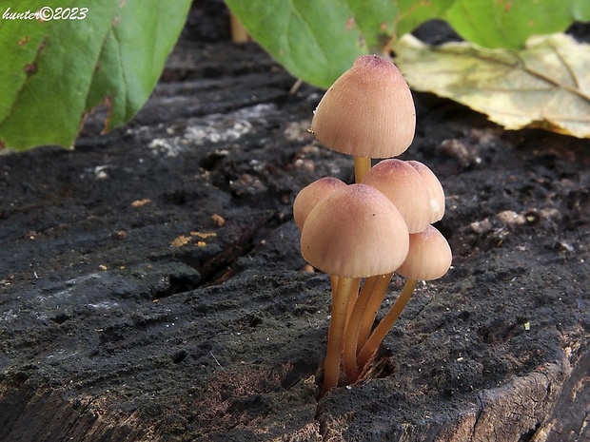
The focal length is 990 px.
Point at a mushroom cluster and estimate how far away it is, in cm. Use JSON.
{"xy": [370, 212], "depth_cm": 15.2}
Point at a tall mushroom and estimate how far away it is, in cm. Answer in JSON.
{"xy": [366, 113], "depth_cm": 16.2}
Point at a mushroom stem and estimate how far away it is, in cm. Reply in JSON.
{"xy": [336, 333], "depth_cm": 17.0}
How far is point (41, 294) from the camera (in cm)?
19.1
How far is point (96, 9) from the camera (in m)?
0.209
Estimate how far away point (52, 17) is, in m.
0.207
